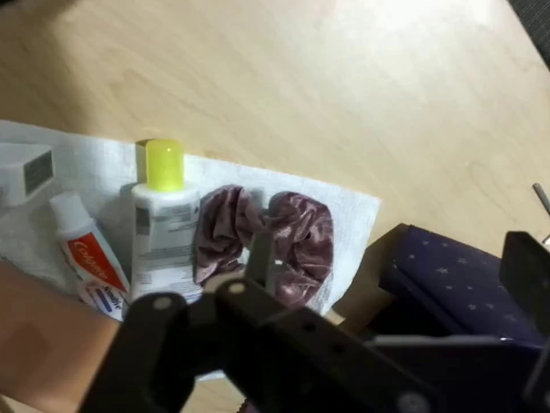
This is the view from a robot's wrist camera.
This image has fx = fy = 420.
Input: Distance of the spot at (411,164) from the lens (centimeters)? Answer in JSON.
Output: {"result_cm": 31.3}
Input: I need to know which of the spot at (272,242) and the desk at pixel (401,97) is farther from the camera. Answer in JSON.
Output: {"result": "desk at pixel (401,97)"}
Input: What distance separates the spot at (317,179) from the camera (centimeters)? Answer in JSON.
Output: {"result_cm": 30.4}
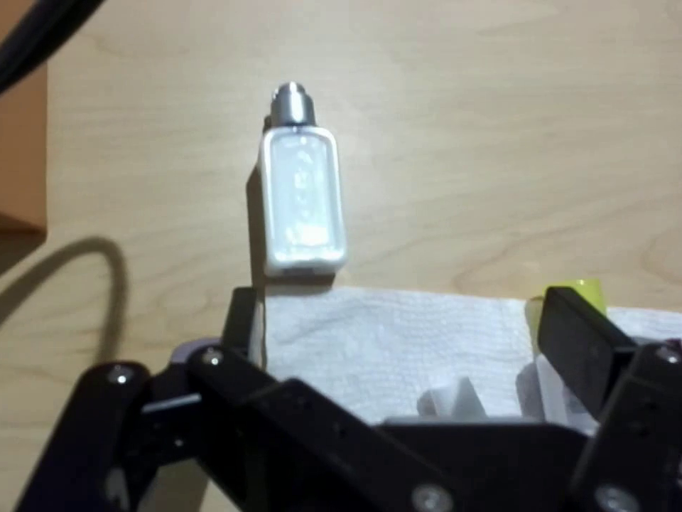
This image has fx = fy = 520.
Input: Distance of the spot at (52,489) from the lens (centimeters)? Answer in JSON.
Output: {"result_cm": 7.6}
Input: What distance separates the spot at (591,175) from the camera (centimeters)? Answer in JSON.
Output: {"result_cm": 25.5}
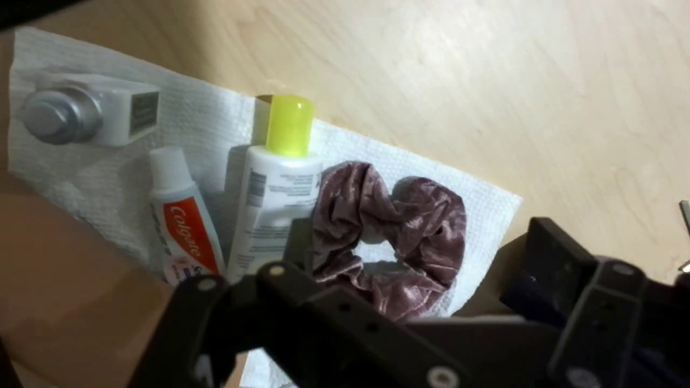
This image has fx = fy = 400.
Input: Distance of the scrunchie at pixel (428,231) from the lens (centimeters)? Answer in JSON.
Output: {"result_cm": 23.4}
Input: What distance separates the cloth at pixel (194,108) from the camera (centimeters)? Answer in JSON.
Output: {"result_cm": 20.8}
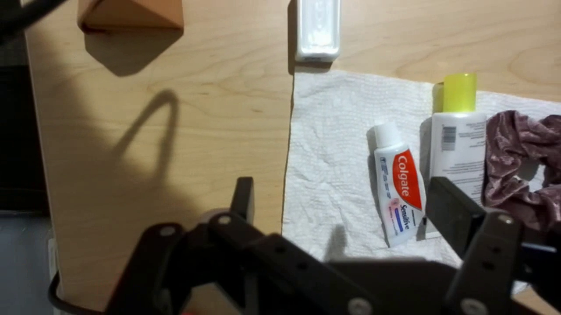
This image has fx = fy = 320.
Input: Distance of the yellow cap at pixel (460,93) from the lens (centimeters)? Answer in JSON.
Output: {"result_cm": 23.5}
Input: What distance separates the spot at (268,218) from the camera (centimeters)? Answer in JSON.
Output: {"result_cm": 25.7}
